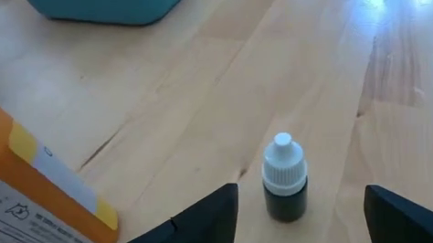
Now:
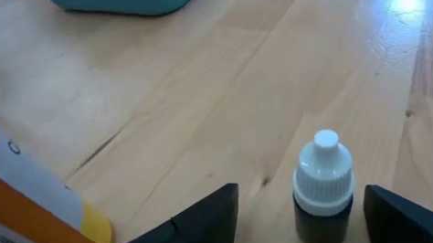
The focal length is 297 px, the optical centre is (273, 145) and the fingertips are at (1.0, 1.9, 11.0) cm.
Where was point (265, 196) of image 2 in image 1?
[243, 184]
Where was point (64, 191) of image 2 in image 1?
[83, 186]
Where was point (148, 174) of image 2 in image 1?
[145, 170]
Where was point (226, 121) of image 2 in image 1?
[209, 122]
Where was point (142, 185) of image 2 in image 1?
[140, 179]
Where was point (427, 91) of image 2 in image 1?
[375, 95]
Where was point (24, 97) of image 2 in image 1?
[22, 103]
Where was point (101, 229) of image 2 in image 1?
[110, 216]
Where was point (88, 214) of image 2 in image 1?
[100, 204]
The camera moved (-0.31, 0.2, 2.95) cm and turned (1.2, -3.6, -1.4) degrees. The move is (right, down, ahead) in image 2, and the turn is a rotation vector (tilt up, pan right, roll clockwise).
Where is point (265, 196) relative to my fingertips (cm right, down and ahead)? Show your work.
Match in image 1: (243, 184)
Lens distortion: small
Corrected for the turn = (243, 184) rotated by (-1.2, 3.6, 1.4) degrees = (261, 190)
Shift in y = 190 − 196 = -6 px, too small to triangulate
Estimated depth ≈ 12.0 cm
Right of the camera = (x − centre x) × depth ÷ focal length = (265 − 273) × 12.0 ÷ 297 = -0.3 cm
Down from the camera = (y − centre y) × depth ÷ focal length = (196 − 145) × 12.0 ÷ 297 = 2.1 cm
From the fingertips = (right, down, depth) − fingertips = (-0.3, 2.1, 12.0) − (1.0, 1.9, 11.0) = (-1.3, 0.2, 1.0) cm
Would the fingertips close on that exact spot? maybe
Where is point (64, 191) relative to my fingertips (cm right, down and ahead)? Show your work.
Match in image 1: (83, 186)
Lens distortion: small
Corrected for the turn = (83, 186) rotated by (-1.2, 3.6, 1.4) degrees = (107, 186)
Shift in x = 107 − 64 = 43 px
Pixels from centre = 107 − 273 = -166 px
Depth = (focal length × move right − pixels from centre × move ahead) ÷ shift = (297 × (-0.31) − (-166) × 2.95) ÷ 43 = (-92.07 − (-489.7)) ÷ 43 = 397.63 ÷ 43 = 9.2 cm
Right of the camera = (x − centre x) × depth ÷ focal length = (64 − 273) × 9.2 ÷ 297 = -6.5 cm
Down from the camera = (y − centre y) × depth ÷ focal length = (191 − 145) × 9.2 ÷ 297 = 1.4 cm
From the fingertips = (right, down, depth) − fingertips = (-6.5, 1.4, 9.2) − (1.0, 1.9, 11.0) = (-7.5, -0.5, -1.8) cm
Would the fingertips close on that exact spot? no
